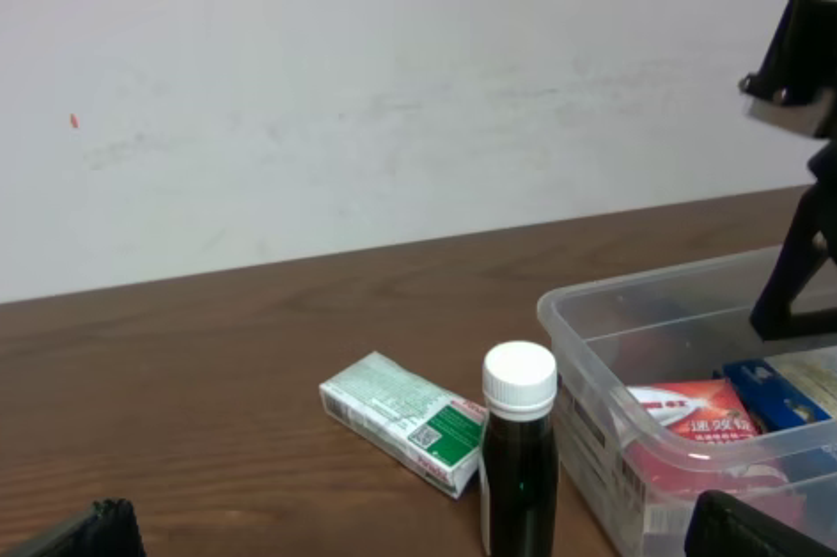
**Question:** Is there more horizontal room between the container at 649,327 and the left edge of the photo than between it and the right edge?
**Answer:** Yes

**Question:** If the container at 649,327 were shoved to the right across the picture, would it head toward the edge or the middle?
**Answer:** The edge

